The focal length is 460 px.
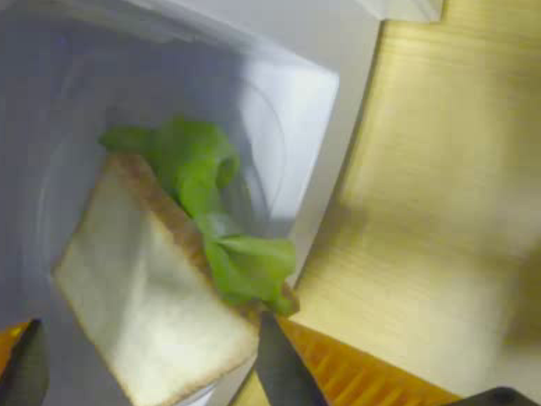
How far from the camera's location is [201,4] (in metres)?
0.121

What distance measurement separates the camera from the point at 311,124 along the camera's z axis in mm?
211

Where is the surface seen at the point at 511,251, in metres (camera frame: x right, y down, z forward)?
(0.127, 0.032, 0.206)

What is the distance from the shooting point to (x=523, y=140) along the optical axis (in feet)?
0.663

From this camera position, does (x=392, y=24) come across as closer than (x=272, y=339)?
No

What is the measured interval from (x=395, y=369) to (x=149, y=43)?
232mm

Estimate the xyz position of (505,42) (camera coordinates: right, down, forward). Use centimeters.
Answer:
(13.3, -8.7, 20.1)

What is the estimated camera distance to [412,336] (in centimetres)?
23.3

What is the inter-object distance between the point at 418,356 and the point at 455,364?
0.90 inches

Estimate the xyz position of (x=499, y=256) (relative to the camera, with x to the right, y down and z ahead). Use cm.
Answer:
(12.2, 3.4, 21.0)

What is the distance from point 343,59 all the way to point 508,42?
0.098 metres

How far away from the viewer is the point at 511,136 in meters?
0.206

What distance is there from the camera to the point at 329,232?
25.9 cm

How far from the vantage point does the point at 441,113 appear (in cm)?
22.4

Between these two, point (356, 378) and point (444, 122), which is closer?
point (356, 378)

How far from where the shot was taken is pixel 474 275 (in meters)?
0.216

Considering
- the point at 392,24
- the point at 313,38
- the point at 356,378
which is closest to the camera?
the point at 356,378

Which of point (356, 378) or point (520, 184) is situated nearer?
point (356, 378)

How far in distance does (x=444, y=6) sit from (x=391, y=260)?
0.159 metres

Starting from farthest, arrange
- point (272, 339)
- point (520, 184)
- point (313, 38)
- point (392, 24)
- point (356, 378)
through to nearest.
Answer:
1. point (392, 24)
2. point (520, 184)
3. point (313, 38)
4. point (272, 339)
5. point (356, 378)

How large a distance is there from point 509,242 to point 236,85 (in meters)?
0.173

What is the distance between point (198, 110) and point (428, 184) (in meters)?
0.134

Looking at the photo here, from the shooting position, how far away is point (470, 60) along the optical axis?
8.39 inches
